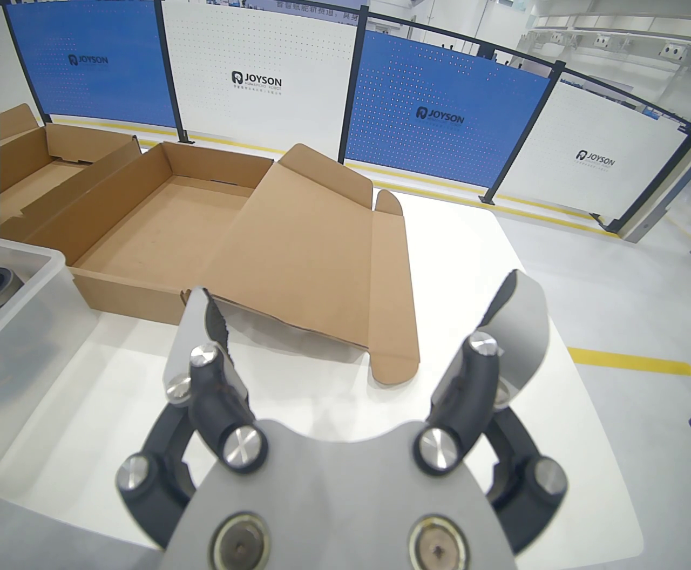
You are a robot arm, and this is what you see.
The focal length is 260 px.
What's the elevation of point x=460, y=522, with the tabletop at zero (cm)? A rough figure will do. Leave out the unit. 22
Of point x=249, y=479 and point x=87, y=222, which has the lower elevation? point x=87, y=222
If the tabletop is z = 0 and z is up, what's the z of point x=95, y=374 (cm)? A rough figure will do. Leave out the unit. 0
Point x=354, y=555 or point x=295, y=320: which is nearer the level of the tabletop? point x=295, y=320
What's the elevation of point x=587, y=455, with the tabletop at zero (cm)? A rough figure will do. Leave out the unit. 0
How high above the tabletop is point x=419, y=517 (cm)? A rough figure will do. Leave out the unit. 22
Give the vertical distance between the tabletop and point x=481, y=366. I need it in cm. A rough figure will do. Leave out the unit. 22
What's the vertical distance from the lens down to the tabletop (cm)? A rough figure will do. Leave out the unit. 28
